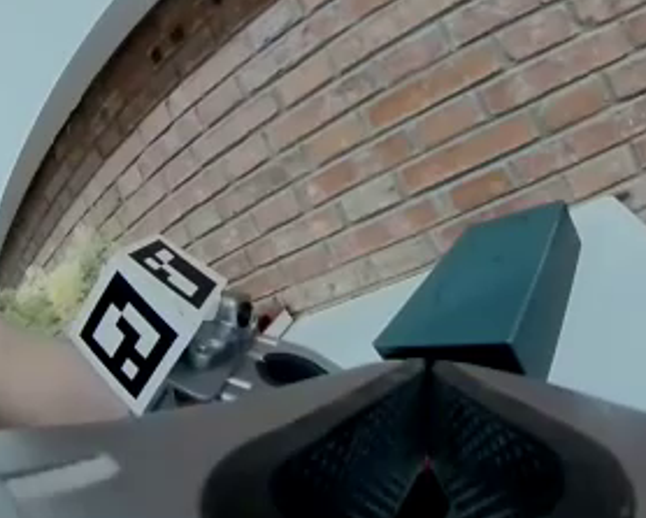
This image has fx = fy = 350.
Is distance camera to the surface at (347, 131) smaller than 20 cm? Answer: no
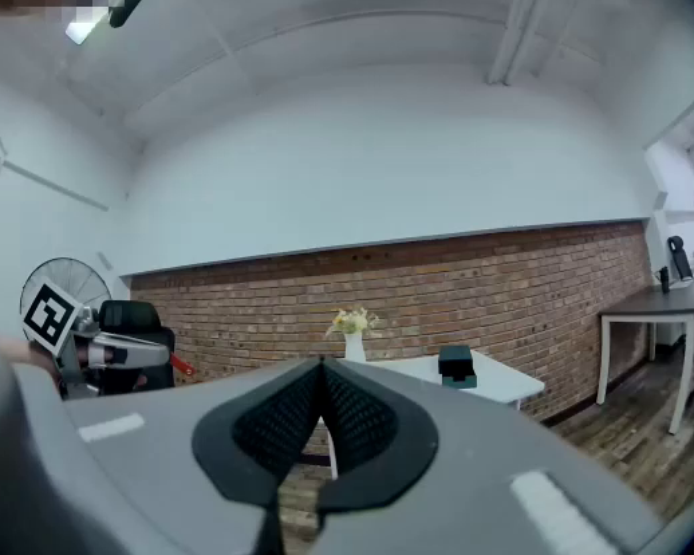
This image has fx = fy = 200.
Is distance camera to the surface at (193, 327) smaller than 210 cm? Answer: yes
